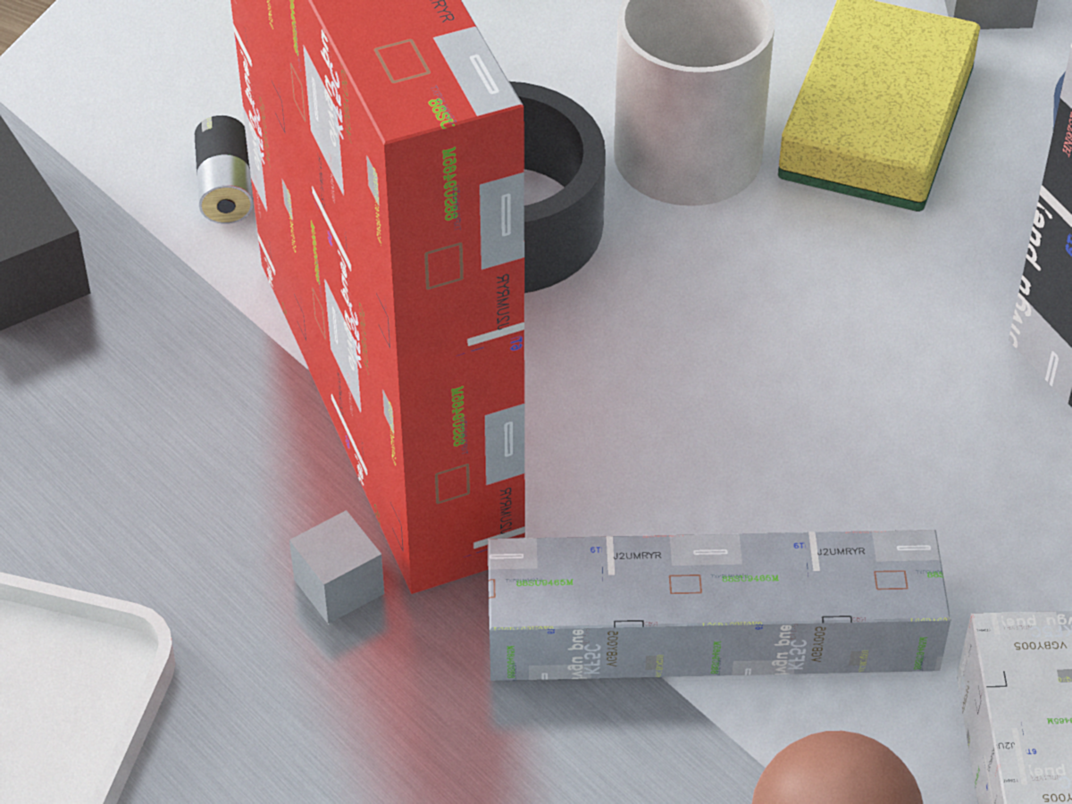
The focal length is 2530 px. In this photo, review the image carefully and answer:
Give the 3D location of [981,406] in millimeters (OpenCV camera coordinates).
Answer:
(203, 2, 1152)

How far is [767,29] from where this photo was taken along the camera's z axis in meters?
1.189

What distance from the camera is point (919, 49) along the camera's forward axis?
4.151 ft

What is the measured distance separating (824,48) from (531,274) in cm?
20.3

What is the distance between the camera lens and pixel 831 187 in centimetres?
123.9

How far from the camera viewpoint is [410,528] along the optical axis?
104.8 centimetres

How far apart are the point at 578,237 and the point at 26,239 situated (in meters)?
0.255

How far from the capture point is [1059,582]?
1.088 metres

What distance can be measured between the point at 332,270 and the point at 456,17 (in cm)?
15.4

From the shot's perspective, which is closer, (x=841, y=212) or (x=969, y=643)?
(x=969, y=643)

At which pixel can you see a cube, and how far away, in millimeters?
[337,566], 1057 millimeters

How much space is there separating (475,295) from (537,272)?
0.766 ft

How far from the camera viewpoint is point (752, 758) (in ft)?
3.376

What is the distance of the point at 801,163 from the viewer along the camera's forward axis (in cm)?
123.3

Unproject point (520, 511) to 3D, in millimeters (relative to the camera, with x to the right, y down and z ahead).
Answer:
(-7, 46, 1068)

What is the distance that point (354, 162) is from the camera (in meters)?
0.937

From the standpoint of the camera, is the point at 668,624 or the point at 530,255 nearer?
the point at 668,624

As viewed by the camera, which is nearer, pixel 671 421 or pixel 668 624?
pixel 668 624
